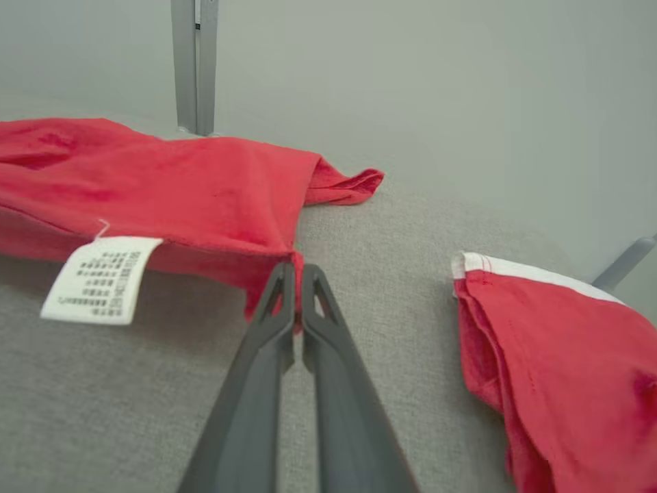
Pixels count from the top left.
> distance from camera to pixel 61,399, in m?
0.140 m.
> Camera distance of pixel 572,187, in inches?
28.1 in.
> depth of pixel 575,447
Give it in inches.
6.2 in.
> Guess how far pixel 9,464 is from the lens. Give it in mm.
118 mm.
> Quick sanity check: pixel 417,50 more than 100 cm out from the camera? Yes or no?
No.
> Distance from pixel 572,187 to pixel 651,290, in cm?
35.9 cm.
